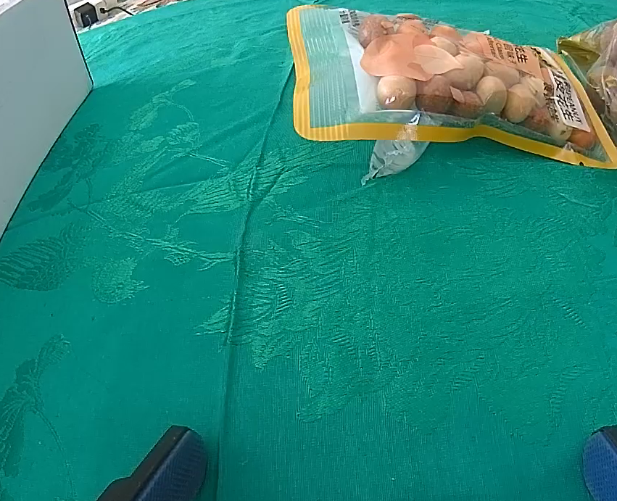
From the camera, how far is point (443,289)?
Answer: 138 millimeters
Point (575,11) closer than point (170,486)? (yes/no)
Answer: no
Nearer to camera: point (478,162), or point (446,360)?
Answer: point (446,360)
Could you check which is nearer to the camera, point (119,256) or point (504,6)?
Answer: point (119,256)
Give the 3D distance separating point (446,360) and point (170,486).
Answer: 83 millimeters
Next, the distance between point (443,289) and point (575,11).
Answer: 371 millimeters
